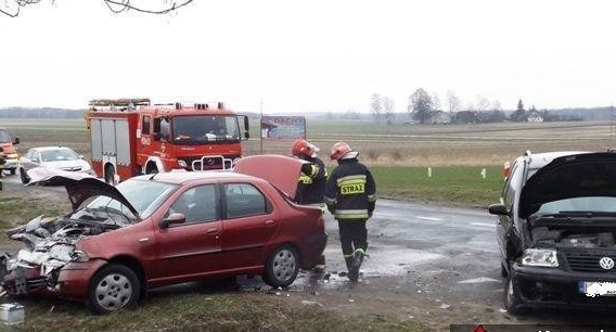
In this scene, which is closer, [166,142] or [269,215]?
[269,215]

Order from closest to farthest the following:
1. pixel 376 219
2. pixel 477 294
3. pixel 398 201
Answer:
pixel 477 294 < pixel 376 219 < pixel 398 201

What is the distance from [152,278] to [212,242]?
84 cm

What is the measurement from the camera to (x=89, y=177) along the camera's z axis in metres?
8.28

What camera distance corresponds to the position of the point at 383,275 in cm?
1029

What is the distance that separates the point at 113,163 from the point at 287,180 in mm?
11453

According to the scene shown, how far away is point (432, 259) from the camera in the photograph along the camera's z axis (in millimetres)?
11417

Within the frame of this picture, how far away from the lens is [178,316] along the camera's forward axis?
24.5ft

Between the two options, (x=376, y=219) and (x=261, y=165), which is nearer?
(x=261, y=165)

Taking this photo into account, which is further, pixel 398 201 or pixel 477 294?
pixel 398 201

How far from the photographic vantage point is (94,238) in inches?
308

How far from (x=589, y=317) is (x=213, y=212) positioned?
430 cm

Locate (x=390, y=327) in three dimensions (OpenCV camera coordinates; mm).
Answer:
(788, 1529, 7095)

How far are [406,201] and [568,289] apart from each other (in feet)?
47.8

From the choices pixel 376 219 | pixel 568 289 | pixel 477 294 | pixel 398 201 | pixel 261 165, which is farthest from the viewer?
pixel 398 201

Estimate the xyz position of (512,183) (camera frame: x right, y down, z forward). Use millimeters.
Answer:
(2606, 228, 9500)

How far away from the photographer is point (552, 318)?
7.73 meters

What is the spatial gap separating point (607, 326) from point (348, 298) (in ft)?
9.13

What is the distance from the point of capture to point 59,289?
25.0 ft

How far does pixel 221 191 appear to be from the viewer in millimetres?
8936

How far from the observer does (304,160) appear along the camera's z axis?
41.2 ft

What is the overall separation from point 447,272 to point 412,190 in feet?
44.4

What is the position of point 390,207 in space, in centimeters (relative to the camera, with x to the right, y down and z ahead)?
(219, 110, 1965)
